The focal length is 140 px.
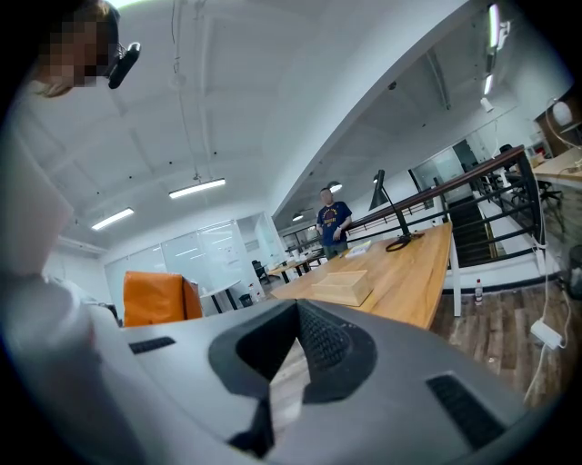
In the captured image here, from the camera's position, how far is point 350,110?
113.4cm

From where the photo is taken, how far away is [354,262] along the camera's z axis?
88.7cm

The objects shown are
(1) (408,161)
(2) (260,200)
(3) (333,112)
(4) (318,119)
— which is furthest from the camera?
(1) (408,161)

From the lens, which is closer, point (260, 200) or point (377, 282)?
point (377, 282)

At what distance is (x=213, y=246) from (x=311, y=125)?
3.455m

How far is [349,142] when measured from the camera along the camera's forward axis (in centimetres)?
401.6

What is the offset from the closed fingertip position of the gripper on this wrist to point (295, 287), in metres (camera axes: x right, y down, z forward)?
(0.002, 0.348, 0.832)

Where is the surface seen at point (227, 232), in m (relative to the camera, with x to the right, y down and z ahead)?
(-1.843, 0.043, 3.495)

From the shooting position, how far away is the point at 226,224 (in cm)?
353.5

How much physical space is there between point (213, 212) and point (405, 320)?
163.41 inches

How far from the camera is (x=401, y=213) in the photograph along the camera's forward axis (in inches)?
47.39

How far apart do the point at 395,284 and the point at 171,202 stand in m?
4.686

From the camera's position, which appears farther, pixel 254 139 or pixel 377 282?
pixel 254 139

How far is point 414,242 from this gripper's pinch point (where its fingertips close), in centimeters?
91.9

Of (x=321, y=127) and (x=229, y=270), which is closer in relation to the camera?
(x=321, y=127)

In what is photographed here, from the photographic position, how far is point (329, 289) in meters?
0.485

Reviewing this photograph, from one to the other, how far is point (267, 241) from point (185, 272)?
2.520 metres

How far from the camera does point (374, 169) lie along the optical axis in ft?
18.739

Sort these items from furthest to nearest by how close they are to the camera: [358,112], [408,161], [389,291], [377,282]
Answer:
[408,161] → [358,112] → [377,282] → [389,291]

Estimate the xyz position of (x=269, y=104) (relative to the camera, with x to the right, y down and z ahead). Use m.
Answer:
(-0.512, -2.475, 2.094)

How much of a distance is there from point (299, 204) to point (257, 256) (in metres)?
3.070

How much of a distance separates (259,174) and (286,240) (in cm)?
353.2

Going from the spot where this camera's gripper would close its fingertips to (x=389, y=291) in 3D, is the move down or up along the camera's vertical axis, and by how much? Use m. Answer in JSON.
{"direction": "down", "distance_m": 0.152}

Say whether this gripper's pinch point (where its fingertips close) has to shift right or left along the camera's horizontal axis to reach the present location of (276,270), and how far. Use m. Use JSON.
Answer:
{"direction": "left", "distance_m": 0.308}

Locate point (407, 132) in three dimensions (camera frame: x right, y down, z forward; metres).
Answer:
(4.614, -4.100, 3.954)

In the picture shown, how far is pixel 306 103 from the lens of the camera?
157.9cm

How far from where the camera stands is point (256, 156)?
10.399ft
